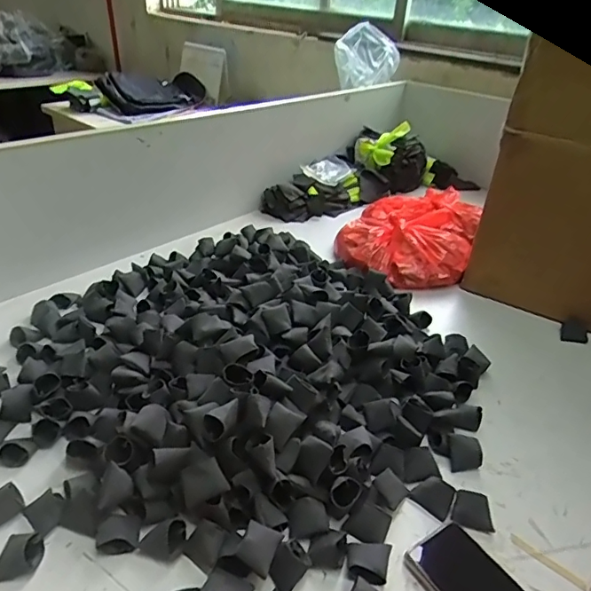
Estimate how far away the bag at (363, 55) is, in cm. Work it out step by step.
Edge pixels: (367, 21), (367, 86)
Actual size ≈ 17.2 cm
Size in pixels = 86 - 21 = 65 px
Focal length ≈ 500 px
Depth = focal length · actual size / size in pixels = 500 · 17.2 / 65 = 132.3 cm
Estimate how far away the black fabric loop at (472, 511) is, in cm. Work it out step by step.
Edge pixels: (450, 518), (494, 529)
Actual size ≈ 4.9 cm
Size in pixels = √((494 - 450)² + (529 - 518)²) = 45 px
Depth = focal length · actual size / size in pixels = 500 · 4.9 / 45 = 54.4 cm
